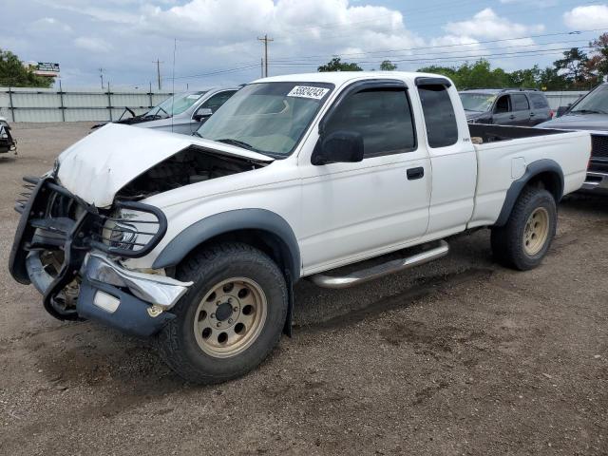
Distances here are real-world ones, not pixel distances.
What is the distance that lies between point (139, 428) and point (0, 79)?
184ft

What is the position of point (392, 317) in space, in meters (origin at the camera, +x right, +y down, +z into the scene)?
(0.74, 0.75, 4.59)

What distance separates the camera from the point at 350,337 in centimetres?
421

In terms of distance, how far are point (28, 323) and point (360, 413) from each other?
111 inches

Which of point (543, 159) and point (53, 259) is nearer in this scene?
point (53, 259)

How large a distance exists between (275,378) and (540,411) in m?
1.63

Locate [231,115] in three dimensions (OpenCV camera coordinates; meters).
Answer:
(-0.60, -0.93, 4.55)

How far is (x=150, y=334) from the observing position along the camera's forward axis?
10.1 feet

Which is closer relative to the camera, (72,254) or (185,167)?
(72,254)

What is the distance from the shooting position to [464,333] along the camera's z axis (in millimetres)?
4309

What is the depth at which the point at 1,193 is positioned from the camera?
9648 mm

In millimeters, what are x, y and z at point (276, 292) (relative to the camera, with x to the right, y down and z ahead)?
(-178, 422, 3627)

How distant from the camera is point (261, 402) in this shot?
132 inches

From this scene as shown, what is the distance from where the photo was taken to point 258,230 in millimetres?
3568

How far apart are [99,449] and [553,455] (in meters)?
2.39

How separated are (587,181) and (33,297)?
24.6ft

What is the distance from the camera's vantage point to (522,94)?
1402 centimetres

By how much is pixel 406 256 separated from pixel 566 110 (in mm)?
6757

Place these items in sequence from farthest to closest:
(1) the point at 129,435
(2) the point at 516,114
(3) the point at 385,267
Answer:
(2) the point at 516,114
(3) the point at 385,267
(1) the point at 129,435

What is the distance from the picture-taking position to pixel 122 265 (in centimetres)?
318

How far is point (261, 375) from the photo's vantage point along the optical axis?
144 inches

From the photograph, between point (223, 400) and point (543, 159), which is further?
point (543, 159)

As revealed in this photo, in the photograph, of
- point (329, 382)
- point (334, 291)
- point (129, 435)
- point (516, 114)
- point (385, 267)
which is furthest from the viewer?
point (516, 114)
